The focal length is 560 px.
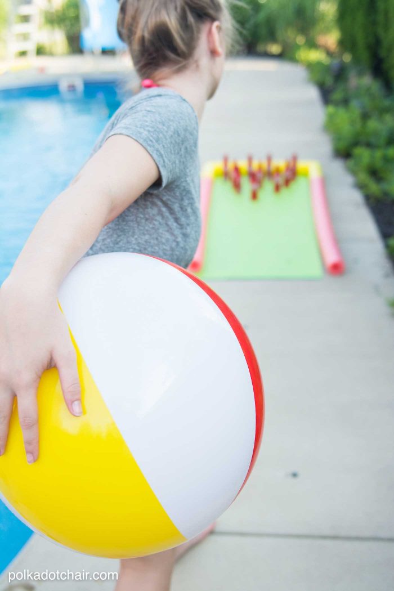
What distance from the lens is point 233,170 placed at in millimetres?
5242

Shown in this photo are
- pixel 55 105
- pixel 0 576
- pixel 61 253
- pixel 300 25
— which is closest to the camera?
pixel 61 253

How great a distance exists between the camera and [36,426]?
100 cm

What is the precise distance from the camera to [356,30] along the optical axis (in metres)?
7.52

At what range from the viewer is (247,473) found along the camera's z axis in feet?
4.18

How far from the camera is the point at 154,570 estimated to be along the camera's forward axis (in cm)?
142

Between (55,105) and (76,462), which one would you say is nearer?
(76,462)

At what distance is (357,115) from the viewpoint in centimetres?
645

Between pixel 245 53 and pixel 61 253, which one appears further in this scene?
pixel 245 53

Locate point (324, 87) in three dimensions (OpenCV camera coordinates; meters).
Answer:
(2.15, -3.50, 9.37)

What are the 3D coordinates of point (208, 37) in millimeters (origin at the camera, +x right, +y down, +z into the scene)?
(32, -718, 1551)

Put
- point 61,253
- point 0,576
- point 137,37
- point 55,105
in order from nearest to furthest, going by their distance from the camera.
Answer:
point 61,253 → point 137,37 → point 0,576 → point 55,105

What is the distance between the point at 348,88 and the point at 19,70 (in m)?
8.07

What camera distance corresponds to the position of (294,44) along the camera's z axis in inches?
517

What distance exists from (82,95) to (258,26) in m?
5.37

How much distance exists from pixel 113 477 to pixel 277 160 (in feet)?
17.5

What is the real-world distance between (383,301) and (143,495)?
267 centimetres

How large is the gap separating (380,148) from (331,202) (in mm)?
1222

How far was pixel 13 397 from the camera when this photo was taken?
1.00 metres

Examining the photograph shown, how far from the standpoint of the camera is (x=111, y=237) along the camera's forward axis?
1.40m

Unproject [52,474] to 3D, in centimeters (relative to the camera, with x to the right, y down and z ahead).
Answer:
(-27, 33, 104)

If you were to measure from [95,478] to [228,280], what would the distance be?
110 inches

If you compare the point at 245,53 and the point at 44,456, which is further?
the point at 245,53
